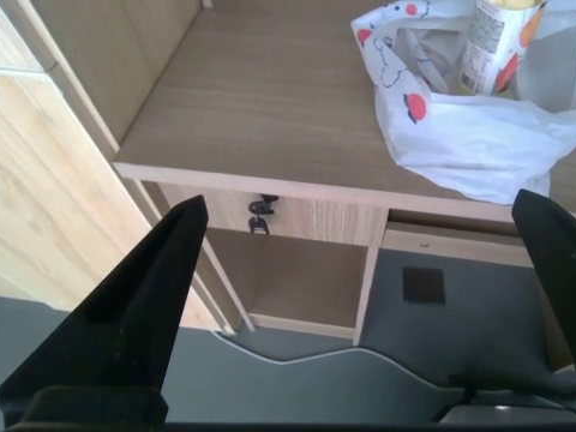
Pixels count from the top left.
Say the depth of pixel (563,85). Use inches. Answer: Estimated at 18.0 inches.
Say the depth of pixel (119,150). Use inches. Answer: Estimated at 18.9 inches.
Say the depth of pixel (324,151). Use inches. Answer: Estimated at 17.9 inches.
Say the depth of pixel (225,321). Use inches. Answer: Estimated at 38.6 inches.
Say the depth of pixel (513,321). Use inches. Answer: Estimated at 40.0 inches.
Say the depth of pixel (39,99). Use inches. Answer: Estimated at 16.3 inches.
